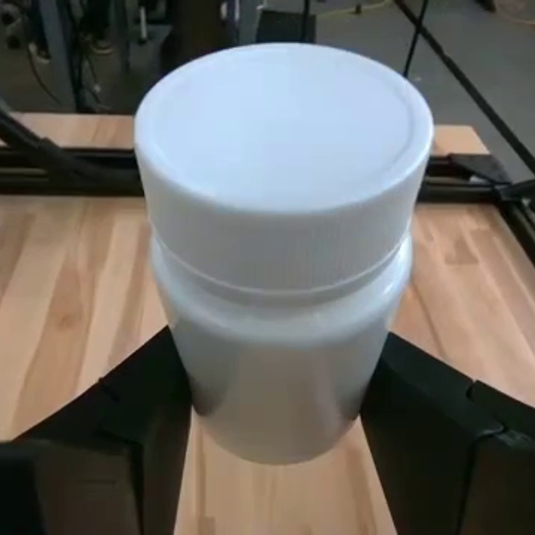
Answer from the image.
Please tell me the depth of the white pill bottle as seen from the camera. approximately 2.1 in
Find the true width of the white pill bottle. approximately 1.3 in
